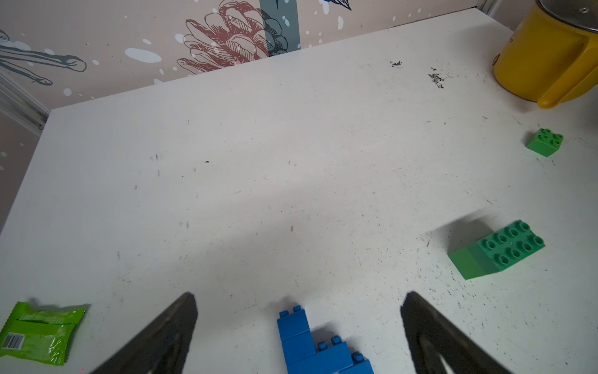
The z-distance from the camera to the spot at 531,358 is 22.5 cm.
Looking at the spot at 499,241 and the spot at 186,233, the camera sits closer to the spot at 499,241.
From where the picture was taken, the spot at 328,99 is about 43.9 cm away.
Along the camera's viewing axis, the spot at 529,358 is 22.5 cm out.
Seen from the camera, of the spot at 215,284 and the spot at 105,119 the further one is the spot at 105,119.
